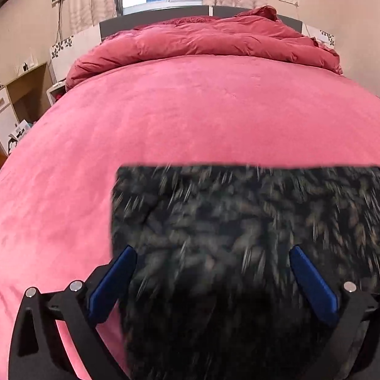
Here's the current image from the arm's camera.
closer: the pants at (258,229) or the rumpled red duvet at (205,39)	the pants
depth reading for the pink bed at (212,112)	284 mm
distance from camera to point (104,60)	687 mm
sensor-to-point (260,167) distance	187 mm
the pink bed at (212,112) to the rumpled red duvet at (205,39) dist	737 mm
